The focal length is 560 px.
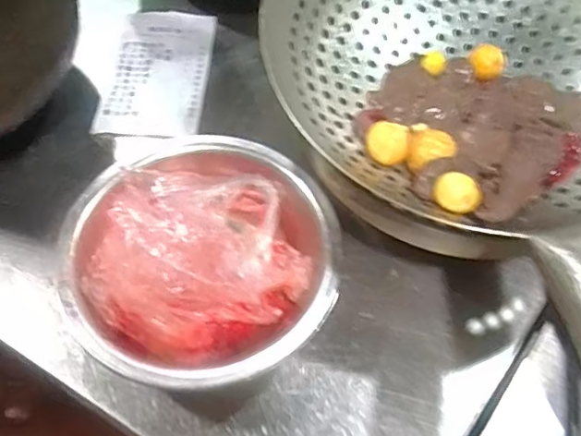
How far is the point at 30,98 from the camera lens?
358 mm

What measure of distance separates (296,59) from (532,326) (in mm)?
221

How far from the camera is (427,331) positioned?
1.142 feet

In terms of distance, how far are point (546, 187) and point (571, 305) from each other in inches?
4.99

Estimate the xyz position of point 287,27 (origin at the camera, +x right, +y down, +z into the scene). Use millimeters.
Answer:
(-2, -121, 353)

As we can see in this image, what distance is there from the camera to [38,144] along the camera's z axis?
1.377 ft

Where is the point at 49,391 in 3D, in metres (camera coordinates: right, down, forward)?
(-0.484, 0.348, 1.122)

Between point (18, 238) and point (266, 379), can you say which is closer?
point (266, 379)

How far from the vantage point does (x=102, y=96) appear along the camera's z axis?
443 mm

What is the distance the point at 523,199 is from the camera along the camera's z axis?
0.32 metres

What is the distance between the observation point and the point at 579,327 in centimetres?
21.5

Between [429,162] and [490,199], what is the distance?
0.132 ft

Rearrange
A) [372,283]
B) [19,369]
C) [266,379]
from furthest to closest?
[19,369]
[372,283]
[266,379]

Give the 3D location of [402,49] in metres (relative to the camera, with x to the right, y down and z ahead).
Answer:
(0.081, -0.122, 0.403)

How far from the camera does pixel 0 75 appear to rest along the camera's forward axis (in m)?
0.32

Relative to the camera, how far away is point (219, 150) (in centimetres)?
36.2

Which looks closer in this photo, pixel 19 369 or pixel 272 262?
pixel 272 262

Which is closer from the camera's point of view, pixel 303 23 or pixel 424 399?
pixel 424 399

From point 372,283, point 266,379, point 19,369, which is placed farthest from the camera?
point 19,369

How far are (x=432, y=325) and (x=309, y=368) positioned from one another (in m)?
0.08

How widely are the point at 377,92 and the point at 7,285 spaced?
0.892 feet

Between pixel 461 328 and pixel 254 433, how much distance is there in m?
0.14

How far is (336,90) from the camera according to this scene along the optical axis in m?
0.36
